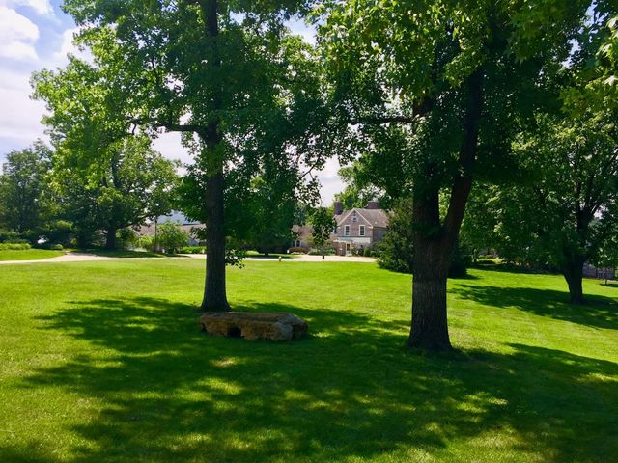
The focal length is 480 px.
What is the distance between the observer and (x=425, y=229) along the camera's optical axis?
11531 mm

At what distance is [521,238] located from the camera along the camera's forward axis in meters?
28.5

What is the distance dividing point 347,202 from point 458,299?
49.7 ft

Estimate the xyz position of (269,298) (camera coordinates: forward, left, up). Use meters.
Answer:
(22.91, 1.88, -3.22)

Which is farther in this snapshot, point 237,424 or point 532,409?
point 532,409

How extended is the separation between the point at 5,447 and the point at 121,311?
11220 mm

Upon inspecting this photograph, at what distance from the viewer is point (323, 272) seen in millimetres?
37156

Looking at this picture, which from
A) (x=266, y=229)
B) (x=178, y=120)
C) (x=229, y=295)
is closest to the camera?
(x=266, y=229)

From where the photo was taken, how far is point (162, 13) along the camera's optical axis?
1566 centimetres

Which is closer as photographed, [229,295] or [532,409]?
[532,409]

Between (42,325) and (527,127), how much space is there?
44.5ft

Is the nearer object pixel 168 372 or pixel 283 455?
pixel 283 455

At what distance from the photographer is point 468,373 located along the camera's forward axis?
1018cm

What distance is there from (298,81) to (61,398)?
13036 millimetres

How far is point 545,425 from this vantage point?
7.23m

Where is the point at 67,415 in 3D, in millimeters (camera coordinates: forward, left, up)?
(6520, 3308, -2515)

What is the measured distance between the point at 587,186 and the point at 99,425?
3053 centimetres

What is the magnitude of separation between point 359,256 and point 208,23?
54.1 meters

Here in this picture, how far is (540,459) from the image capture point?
5.96m

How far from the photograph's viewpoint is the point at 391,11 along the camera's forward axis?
7.83 m

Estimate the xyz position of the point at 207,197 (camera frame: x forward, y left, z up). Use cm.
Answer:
(1698, 363, 122)

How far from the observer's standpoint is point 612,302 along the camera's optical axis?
3152cm

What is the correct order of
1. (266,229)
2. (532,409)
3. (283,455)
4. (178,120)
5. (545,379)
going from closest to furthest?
(283,455)
(532,409)
(545,379)
(266,229)
(178,120)
